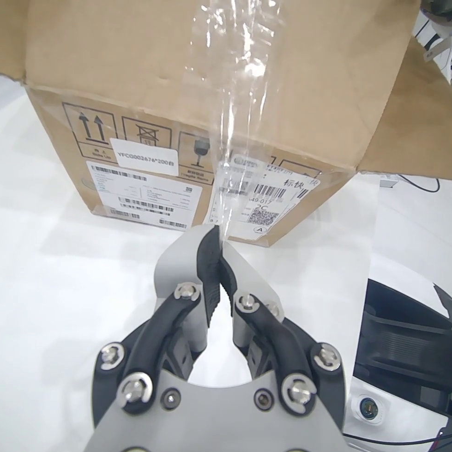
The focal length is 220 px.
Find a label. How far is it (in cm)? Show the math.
Position in the image: (147, 198)
Opposite edges: (95, 187), (195, 210)
Span in pixels = sqrt((195 - 95)^2 + (210 - 187)^2) = 103 px
Actual span: about 10.2 cm
Distance = focal length * actual span / span in pixels = 220 * 10.2 / 103 = 21.8 cm
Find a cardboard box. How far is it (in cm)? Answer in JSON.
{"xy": [102, 70], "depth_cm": 13.1}
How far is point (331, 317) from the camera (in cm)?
29.1
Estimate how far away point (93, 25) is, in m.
0.125
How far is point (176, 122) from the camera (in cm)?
14.3
